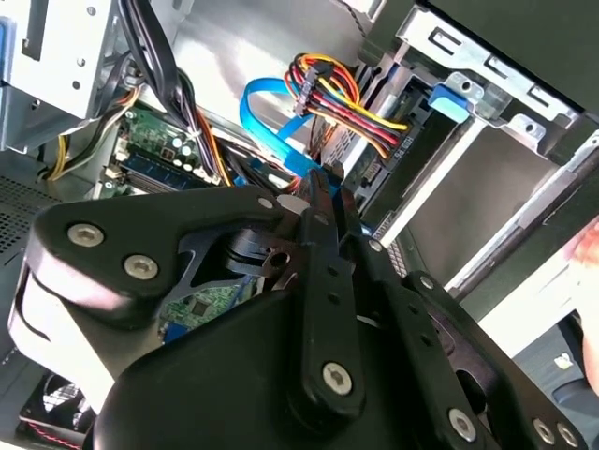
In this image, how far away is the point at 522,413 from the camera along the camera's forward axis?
0.083 meters

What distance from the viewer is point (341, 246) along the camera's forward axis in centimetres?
13.4

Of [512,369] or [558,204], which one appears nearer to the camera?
[512,369]

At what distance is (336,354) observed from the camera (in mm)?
70

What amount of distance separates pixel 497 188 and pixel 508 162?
0.66 inches

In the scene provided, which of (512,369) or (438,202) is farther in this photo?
(438,202)

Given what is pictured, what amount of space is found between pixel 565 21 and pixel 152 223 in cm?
14.8

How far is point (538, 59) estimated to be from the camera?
0.132 meters

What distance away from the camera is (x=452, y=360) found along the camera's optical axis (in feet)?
0.349

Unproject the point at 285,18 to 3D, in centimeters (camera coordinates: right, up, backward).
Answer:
(-0.9, 15.5, -28.0)

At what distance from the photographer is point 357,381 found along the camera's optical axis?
67 mm

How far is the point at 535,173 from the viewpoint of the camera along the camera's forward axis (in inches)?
7.61

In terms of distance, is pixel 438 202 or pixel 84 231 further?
pixel 438 202

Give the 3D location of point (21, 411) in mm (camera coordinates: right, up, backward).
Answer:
(-224, -153, -296)

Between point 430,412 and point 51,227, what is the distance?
0.259ft

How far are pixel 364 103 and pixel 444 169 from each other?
0.063 meters

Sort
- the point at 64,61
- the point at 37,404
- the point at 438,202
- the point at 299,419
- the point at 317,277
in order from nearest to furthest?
the point at 299,419 → the point at 317,277 → the point at 64,61 → the point at 438,202 → the point at 37,404

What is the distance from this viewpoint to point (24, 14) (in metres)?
0.139

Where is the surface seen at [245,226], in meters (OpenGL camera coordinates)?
(-0.015, -0.001, -0.108)

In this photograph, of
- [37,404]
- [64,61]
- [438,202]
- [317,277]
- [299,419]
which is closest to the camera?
[299,419]

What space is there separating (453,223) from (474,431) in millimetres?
204

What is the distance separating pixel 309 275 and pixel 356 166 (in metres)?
0.110

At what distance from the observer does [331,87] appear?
161 mm
